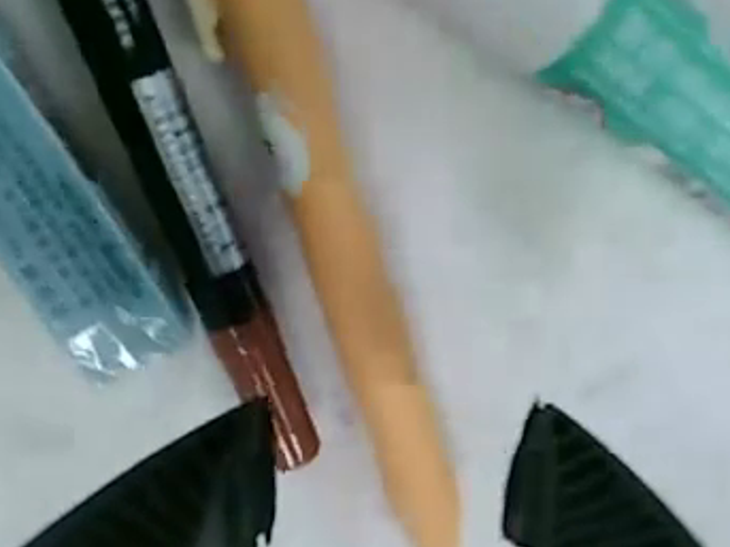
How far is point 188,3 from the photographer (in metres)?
0.129

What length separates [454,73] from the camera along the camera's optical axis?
13.9cm

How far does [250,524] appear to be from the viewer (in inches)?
4.81

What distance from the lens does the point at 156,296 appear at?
12.9 centimetres

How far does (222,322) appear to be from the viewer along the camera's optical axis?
13.6 cm

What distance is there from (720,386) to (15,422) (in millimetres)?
113

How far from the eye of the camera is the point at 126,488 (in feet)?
0.361

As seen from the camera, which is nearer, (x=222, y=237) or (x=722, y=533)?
(x=222, y=237)

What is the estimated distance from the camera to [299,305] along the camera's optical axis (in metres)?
0.145

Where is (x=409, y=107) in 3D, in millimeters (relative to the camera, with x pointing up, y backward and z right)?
(24, -140, 6)

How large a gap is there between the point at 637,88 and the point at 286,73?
0.046 meters

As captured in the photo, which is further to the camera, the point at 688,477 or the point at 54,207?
the point at 688,477

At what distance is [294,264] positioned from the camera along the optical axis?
0.470ft

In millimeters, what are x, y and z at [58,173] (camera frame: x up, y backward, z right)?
(13, -121, -39)

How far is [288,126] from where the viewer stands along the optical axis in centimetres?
13.1

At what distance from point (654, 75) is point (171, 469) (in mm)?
79

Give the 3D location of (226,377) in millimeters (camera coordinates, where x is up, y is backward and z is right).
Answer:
(-16, -148, -21)

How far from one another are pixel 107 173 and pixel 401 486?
2.57 inches

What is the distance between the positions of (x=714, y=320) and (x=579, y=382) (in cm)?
2.3

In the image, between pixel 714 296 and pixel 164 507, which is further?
pixel 714 296
